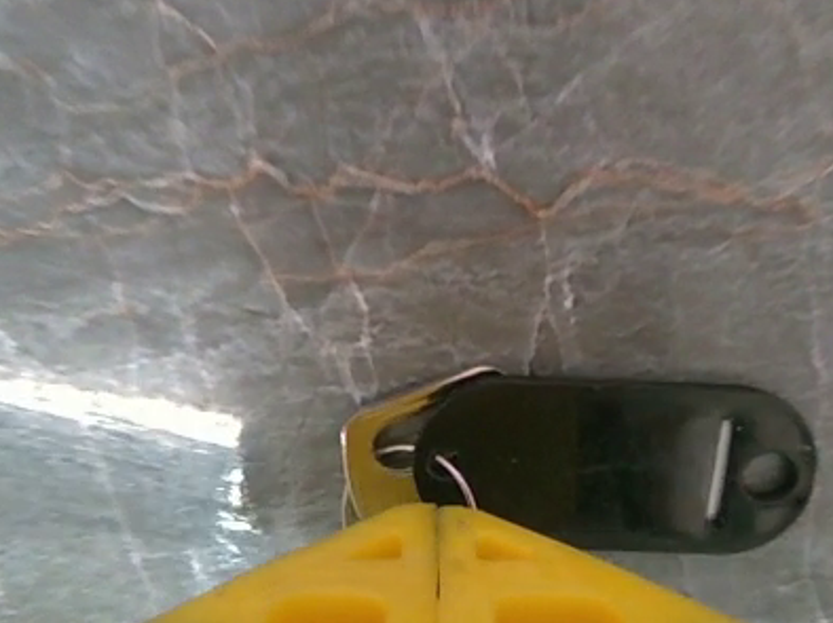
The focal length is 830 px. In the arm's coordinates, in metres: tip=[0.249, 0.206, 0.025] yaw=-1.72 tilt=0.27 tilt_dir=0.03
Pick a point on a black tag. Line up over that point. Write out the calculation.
Black tag: pixel (616, 461)
Going straight down, the gripper lands at: (449, 516)
Error right in the image ≈ 0.020 m
Error up in the image ≈ 0.008 m
Image right, in the arm's axes = (cos(yaw), sin(yaw)) = (cos(-1.72), sin(-1.72)) = (-0.149, -0.989)
Image up, in the arm's axes = (-sin(yaw), cos(yaw)) = (0.989, -0.149)
Move = error right · image right + error up · image up = 0.020 · (-0.149, -0.989) + 0.008 · (0.989, -0.149) = (0.005, -0.021) m
Target = tip + move = (0.249, 0.206) + (0.005, -0.021) = (0.254, 0.185) m
Distance to move = √(0.005² + (-0.021)²) = 0.022 m
Already lined up (within 0.02 m)? 0.022 ≥ 0.02, so no
